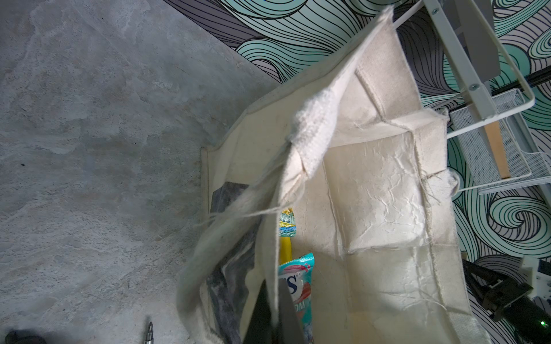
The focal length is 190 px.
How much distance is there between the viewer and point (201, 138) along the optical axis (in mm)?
354

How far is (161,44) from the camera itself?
0.36m

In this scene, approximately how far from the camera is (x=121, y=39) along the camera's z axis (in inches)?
12.39

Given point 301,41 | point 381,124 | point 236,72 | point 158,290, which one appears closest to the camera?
point 381,124

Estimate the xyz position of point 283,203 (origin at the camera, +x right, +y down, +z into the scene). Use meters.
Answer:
(0.005, 0.011, 0.082)

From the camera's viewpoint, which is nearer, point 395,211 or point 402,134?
point 402,134

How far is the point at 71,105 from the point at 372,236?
17.27 inches

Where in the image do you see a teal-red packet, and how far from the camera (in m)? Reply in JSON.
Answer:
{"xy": [298, 283], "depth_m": 0.263}

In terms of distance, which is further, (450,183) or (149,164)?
(149,164)

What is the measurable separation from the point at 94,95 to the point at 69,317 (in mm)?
255

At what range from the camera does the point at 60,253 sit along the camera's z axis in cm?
20.7

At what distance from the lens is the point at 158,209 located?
0.28m

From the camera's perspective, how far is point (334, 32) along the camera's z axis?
0.49 metres

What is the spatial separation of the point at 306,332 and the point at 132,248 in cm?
25.3

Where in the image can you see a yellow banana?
(285, 250)

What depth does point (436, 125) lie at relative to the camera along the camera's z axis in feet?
0.63

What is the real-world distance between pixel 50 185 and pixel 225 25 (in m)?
0.45

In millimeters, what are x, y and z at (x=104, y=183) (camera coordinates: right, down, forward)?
(-214, 7, 247)

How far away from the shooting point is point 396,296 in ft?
0.85
